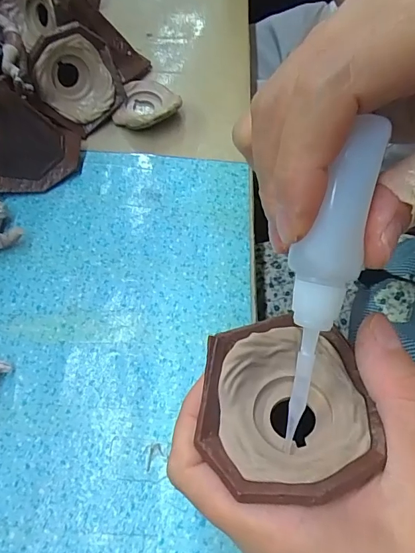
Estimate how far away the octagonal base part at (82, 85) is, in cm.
29.5
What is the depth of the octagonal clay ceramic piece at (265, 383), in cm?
15.0
